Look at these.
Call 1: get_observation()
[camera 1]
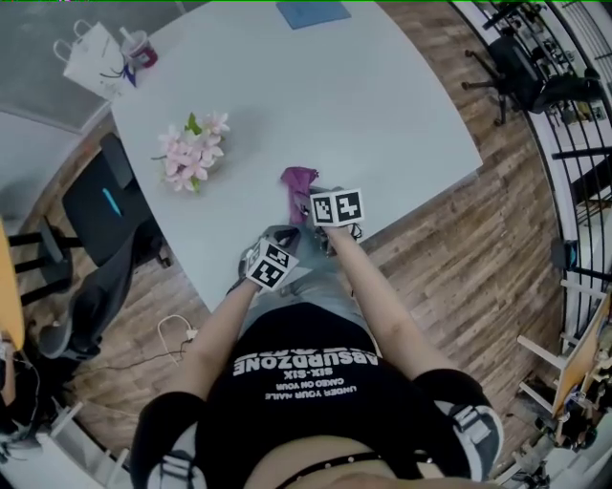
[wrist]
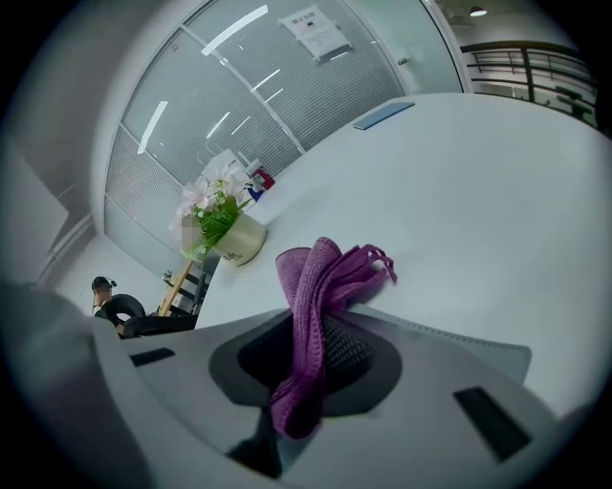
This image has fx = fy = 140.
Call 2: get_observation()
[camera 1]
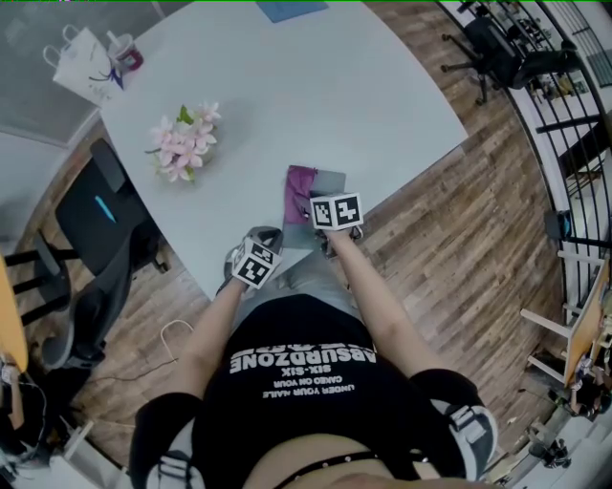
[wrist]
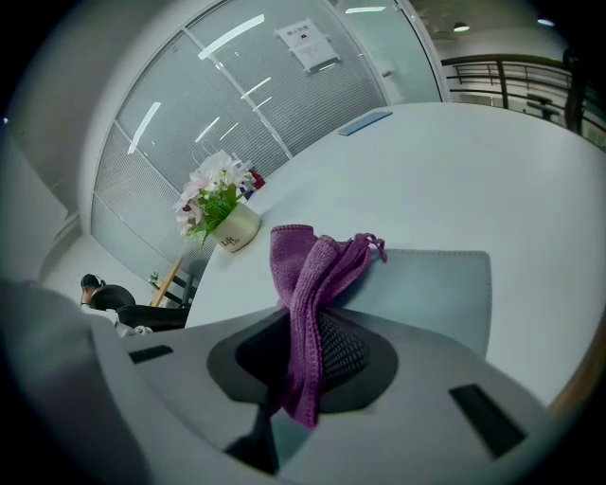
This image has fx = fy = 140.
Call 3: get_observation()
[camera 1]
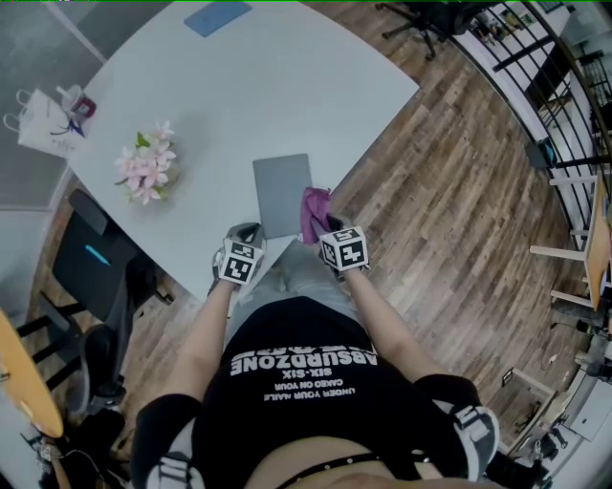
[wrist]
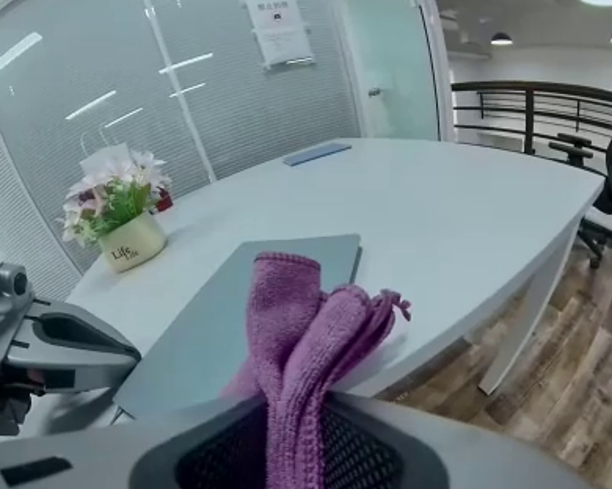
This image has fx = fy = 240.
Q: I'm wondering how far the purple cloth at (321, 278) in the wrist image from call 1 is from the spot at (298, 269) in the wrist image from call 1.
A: 0.021 m.
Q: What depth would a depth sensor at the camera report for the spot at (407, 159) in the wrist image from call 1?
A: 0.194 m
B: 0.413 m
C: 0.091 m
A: A
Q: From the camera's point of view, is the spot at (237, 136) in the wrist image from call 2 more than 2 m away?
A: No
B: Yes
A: A
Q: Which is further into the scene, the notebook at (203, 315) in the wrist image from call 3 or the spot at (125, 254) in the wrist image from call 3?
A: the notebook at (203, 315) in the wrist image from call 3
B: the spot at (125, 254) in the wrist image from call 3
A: B
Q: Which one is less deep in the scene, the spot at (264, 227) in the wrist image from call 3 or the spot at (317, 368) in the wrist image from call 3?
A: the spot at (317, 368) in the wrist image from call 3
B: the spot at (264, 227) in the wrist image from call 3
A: A
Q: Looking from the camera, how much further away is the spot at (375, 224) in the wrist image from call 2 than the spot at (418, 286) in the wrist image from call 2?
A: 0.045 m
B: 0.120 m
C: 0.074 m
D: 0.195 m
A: C
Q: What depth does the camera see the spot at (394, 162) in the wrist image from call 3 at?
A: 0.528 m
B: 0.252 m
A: A
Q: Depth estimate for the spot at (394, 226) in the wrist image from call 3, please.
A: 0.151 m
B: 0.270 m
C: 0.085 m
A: B
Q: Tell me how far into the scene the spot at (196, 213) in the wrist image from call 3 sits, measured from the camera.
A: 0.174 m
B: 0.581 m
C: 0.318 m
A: B
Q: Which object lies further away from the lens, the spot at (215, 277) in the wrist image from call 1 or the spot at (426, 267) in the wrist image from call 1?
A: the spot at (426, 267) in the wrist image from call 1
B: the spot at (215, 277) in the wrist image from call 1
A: B
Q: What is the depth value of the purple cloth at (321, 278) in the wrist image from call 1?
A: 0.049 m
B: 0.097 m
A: B
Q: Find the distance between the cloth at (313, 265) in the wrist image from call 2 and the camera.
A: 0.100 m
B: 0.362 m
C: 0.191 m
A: A
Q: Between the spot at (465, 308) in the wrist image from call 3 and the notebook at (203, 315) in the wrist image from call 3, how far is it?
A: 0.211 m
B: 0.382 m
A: A
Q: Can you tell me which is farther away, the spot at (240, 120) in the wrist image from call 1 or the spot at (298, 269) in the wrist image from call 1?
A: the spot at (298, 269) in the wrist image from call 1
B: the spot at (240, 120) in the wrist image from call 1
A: B
